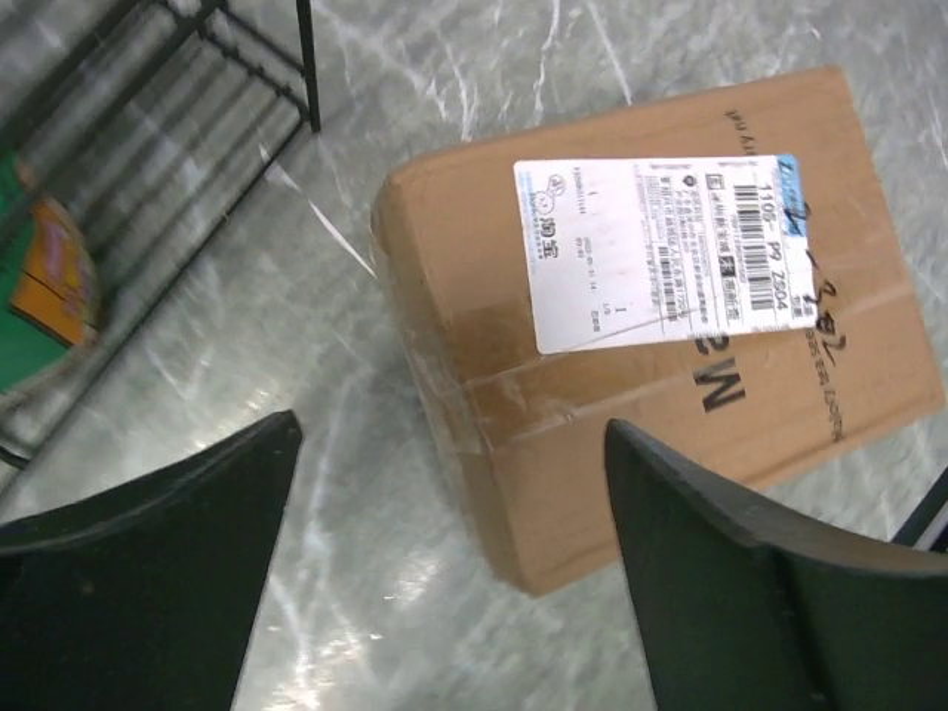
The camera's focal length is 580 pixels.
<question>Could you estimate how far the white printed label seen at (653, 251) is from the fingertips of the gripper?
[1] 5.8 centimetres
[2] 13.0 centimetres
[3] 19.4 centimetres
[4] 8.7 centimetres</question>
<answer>[2]</answer>
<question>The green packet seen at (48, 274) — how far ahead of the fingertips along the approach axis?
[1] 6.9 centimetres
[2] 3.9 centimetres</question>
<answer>[1]</answer>
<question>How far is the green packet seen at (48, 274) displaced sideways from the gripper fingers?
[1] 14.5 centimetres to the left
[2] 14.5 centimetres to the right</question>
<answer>[1]</answer>
